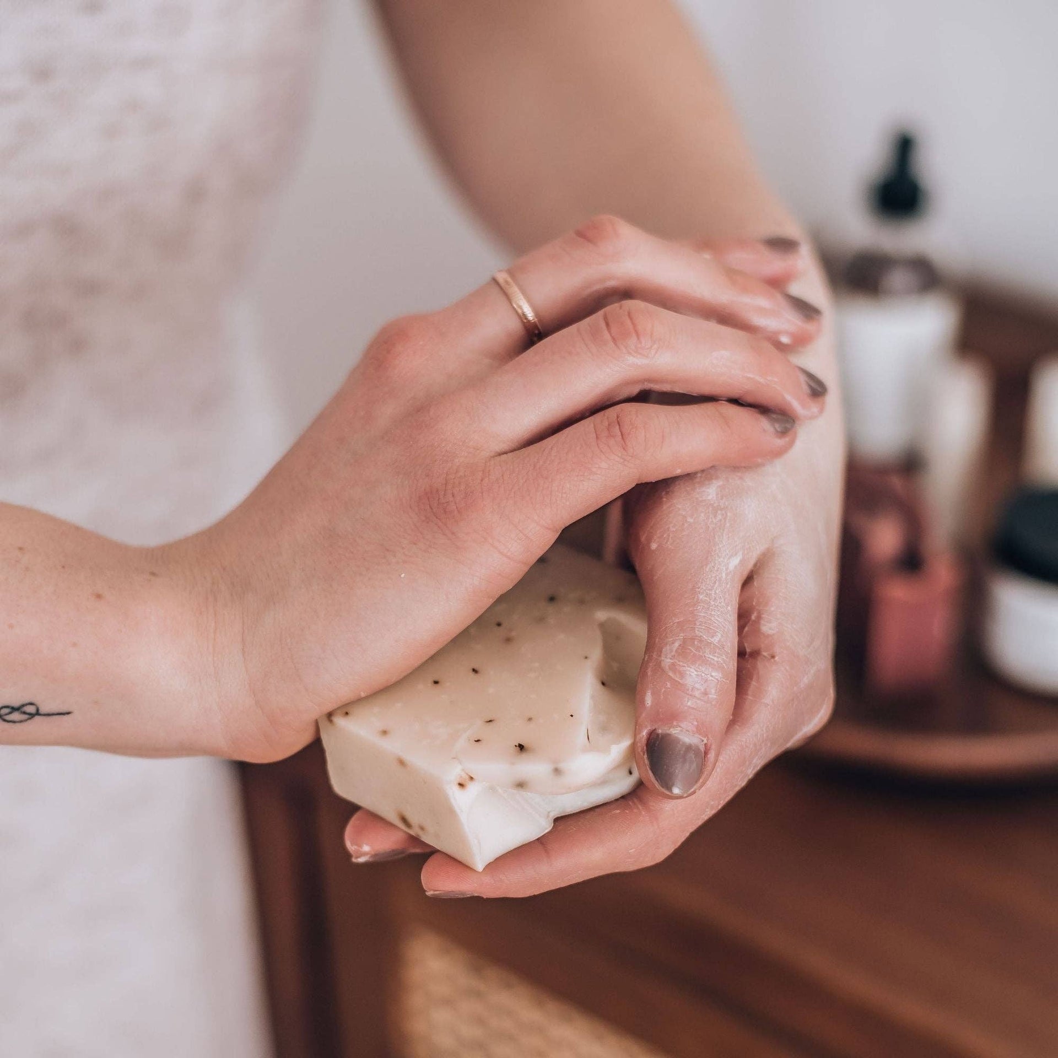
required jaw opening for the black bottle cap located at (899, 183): 0.016 meters
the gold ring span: 0.016 meters
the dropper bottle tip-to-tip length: 0.119 meters
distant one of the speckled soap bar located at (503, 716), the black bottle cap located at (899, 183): The black bottle cap
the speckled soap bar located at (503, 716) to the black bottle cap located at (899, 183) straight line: 0.338 meters
